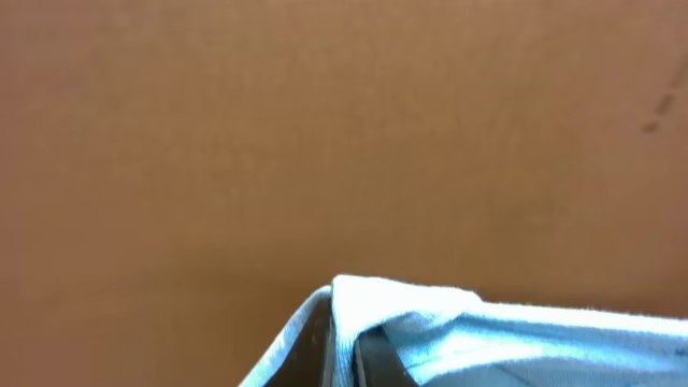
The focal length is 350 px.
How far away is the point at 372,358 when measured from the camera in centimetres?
6.2

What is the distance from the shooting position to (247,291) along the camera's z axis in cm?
12.0

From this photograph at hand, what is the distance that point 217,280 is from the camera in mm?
120

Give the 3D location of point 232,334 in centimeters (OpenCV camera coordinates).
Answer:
(-4.0, 5.0, 12.3)

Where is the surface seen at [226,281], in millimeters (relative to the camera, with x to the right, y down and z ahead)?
(-41, 30, 120)

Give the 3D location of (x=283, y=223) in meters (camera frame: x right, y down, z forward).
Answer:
(-0.021, 0.009, 0.116)

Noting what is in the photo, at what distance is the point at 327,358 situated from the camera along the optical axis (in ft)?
0.218

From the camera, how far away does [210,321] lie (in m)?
0.123

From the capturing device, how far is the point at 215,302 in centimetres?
12.1

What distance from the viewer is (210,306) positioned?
0.122m

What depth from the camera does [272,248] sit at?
4.62 inches

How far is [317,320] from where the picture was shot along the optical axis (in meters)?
0.079
